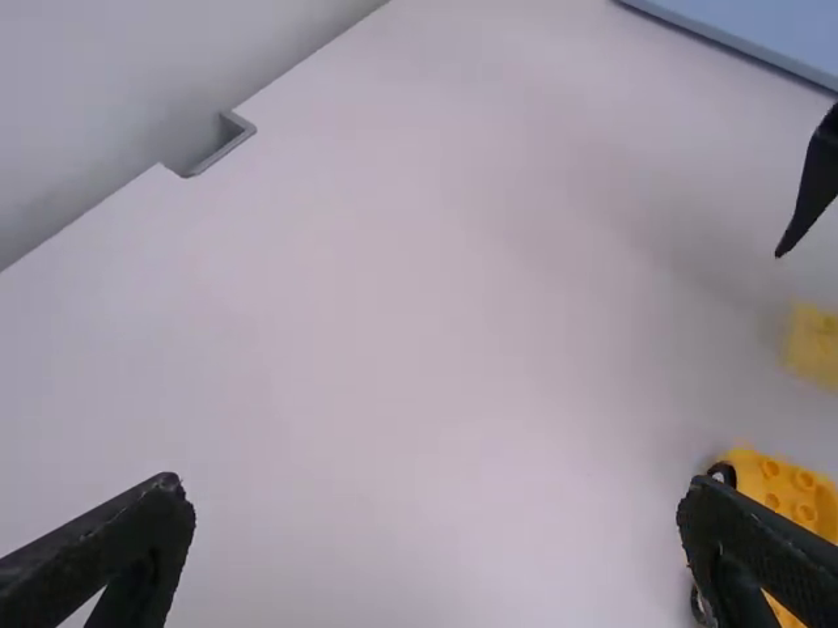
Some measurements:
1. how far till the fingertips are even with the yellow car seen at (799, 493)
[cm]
10.8 centimetres
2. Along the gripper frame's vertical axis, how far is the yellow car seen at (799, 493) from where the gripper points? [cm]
down by 10.6 centimetres
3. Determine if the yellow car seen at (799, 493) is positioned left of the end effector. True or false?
false
